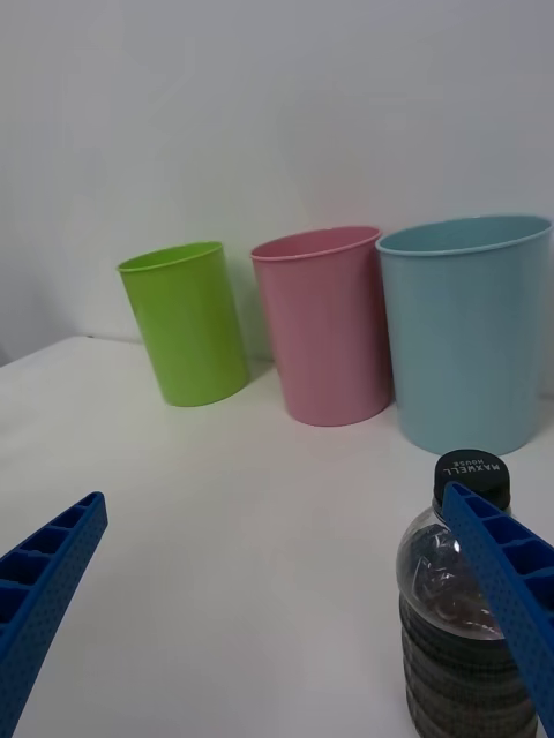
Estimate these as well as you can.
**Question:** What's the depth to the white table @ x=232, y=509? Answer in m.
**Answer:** 0.47 meters.

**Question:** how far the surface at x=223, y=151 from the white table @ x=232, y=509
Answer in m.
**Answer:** 0.51 meters.

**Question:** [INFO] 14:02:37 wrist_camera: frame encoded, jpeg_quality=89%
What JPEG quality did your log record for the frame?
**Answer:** 89%

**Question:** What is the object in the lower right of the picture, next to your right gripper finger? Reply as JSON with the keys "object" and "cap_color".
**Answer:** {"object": "bottle", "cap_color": "black"}

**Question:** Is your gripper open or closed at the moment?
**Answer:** Your gripper is open, with its two fingers wide apart.

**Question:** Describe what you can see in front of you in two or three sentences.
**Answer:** Three plain bins, one green, one pink and one light blue, stand in a row on a white surface against a pale wall. A clear bottle with a black cap and a dark lower part is at the lower right. Blue gripper fingers reach in from both sides of the view.

